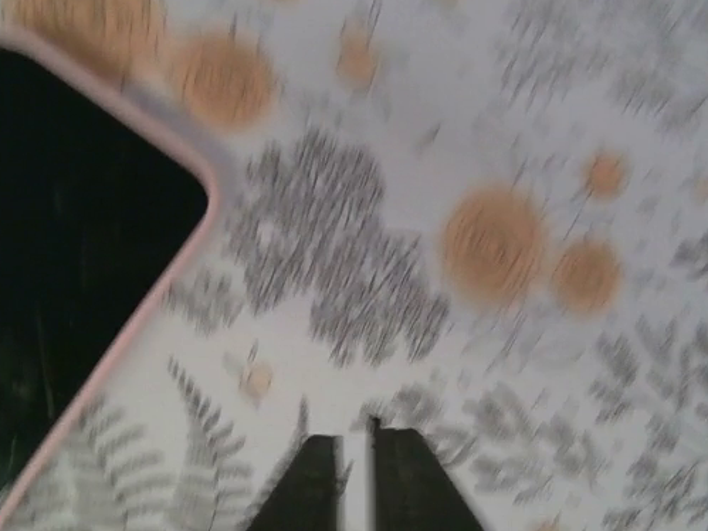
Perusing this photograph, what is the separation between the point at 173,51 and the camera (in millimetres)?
171

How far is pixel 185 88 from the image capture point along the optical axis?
0.569 ft

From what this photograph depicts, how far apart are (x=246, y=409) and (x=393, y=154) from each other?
0.093m

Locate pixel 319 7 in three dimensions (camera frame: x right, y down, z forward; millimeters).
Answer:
(-10, -79, 184)

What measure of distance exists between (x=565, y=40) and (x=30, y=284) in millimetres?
190

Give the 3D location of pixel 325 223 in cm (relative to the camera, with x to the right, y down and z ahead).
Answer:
(-0.9, -1.3, 19.1)

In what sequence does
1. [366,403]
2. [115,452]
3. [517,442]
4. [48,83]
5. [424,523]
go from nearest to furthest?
1. [424,523]
2. [48,83]
3. [115,452]
4. [366,403]
5. [517,442]

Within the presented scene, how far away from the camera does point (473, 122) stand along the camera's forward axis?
0.205 m

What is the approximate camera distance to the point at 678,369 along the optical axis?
0.246 meters

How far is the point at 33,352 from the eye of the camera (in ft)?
0.538

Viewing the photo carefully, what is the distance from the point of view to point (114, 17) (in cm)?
16.5

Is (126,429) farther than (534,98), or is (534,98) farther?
(534,98)

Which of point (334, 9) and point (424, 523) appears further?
point (334, 9)

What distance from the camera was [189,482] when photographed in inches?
7.27

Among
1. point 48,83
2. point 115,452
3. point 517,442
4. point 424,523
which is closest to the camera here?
point 424,523

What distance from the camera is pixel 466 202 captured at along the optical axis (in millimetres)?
207

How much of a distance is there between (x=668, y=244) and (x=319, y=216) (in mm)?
143

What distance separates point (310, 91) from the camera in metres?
0.185

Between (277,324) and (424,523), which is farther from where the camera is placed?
(277,324)

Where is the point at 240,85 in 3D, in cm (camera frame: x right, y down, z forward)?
(-3.3, -5.3, 17.8)

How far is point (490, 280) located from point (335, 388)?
0.214 feet

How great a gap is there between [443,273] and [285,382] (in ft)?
0.208

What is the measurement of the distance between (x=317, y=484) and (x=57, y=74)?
0.135m
